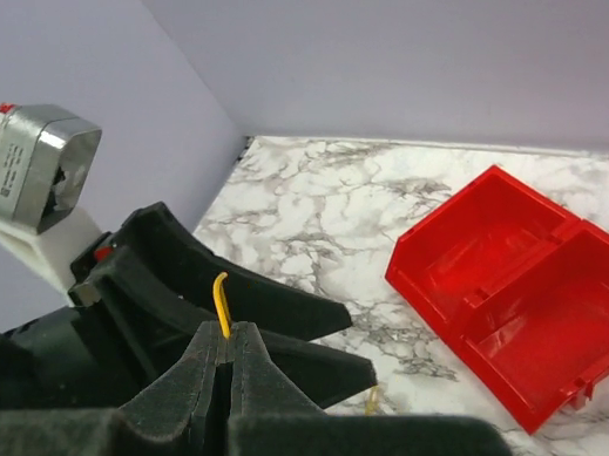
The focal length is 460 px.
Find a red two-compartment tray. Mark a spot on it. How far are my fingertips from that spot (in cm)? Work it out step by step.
Where the fingertips would meet: pixel (231, 333), depth ≈ 14.9 cm
Red two-compartment tray: pixel (512, 278), depth ≈ 46.2 cm
Forward = object depth − fingertip depth = 46.2 − 14.9 = 31.3 cm
Right of the fingertips ≈ 27.0 cm
Down from the fingertips ≈ -1.3 cm
Straight-line distance = √(forward² + right² + down²) = √(31.3² + 27.0² + (-1.3)²) = 41.4 cm
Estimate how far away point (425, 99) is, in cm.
65.2
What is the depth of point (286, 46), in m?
0.703
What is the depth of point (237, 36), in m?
0.741
